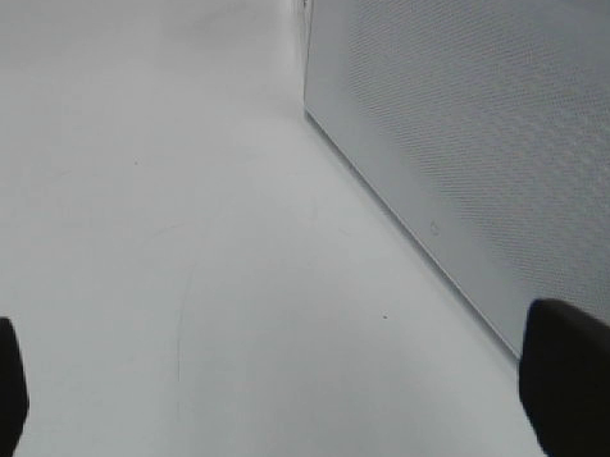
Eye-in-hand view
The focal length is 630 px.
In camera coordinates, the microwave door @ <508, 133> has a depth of 34.3 centimeters.
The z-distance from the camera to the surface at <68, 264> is 43.1 centimeters.
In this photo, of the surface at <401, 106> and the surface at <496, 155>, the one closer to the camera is the surface at <496, 155>.
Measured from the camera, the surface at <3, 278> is 42.1 centimeters away.
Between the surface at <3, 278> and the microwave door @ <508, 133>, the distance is 33.2 centimeters.
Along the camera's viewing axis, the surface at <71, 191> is 47.5 centimeters out.
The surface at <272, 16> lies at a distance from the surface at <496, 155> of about 36.7 centimeters.
